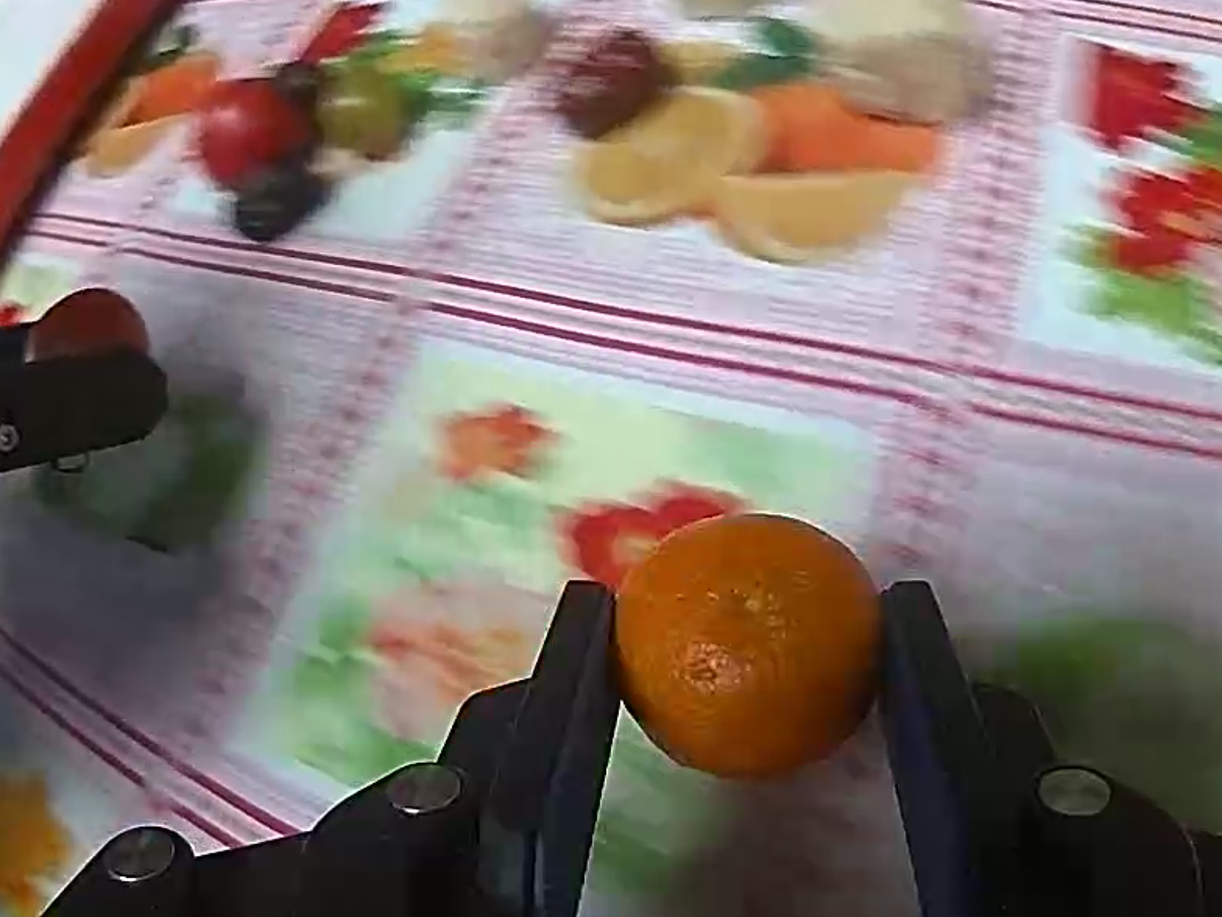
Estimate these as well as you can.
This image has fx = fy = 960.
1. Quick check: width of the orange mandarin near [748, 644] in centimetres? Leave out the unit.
3
